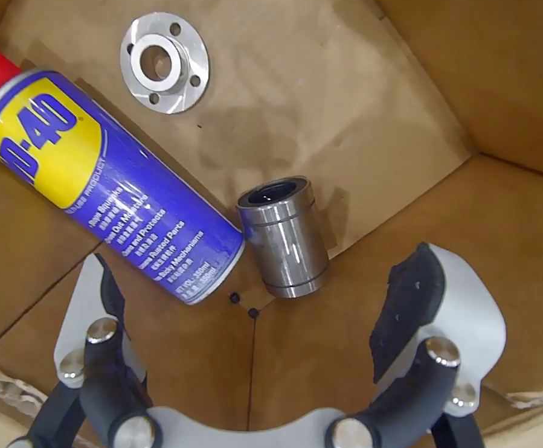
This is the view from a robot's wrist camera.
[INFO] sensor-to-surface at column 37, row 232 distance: 15.8 centimeters.
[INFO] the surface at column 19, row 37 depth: 17.8 centimeters.
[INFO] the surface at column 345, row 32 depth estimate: 17.9 centimeters.
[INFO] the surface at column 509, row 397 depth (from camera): 9.9 centimeters.
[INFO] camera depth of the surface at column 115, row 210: 16.0 centimeters.
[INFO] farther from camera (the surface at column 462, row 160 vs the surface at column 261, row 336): The surface at column 261, row 336.
